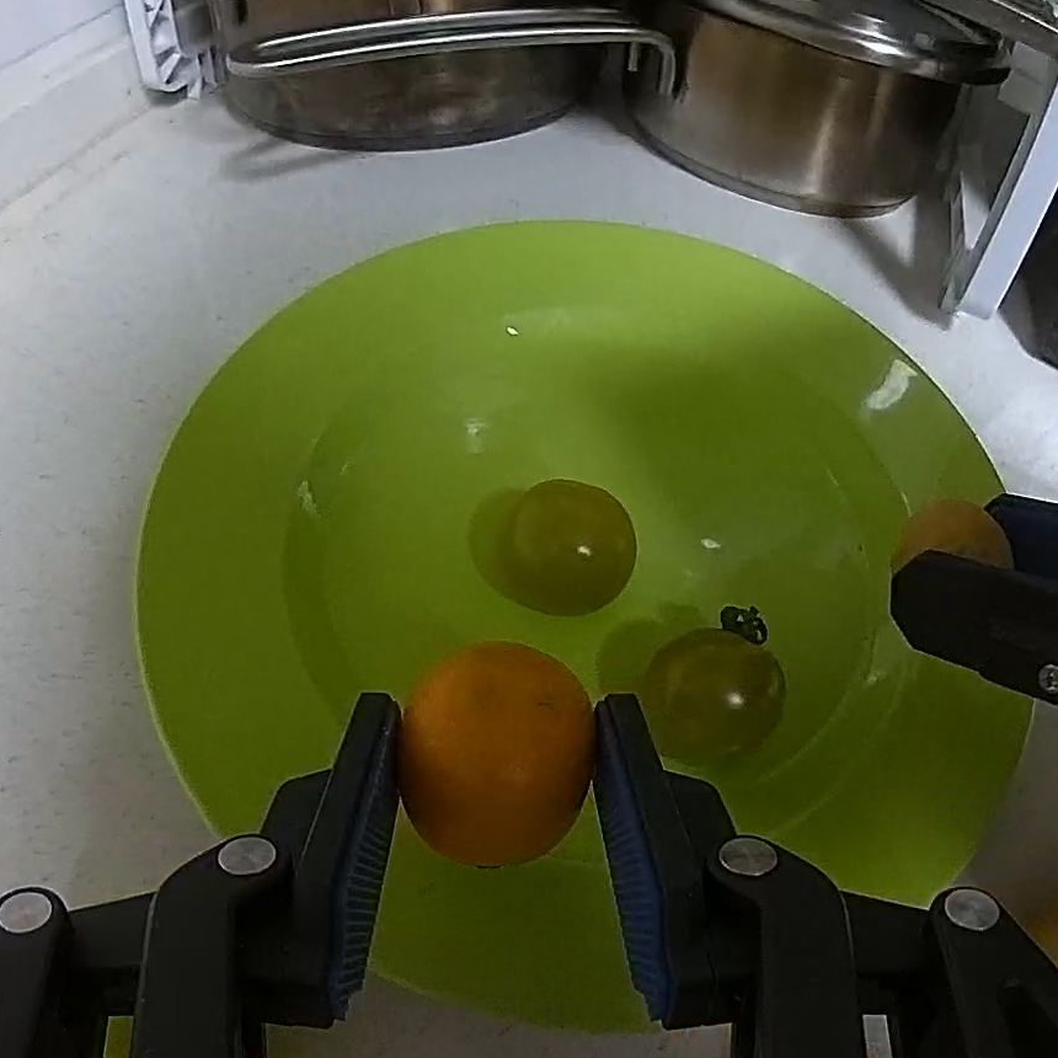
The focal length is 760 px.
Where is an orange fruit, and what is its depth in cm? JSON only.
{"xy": [493, 755], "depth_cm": 10.2}
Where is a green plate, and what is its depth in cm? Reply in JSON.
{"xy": [767, 439], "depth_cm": 19.8}
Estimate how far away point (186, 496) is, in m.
0.168
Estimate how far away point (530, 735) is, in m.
0.104
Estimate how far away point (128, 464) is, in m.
0.198
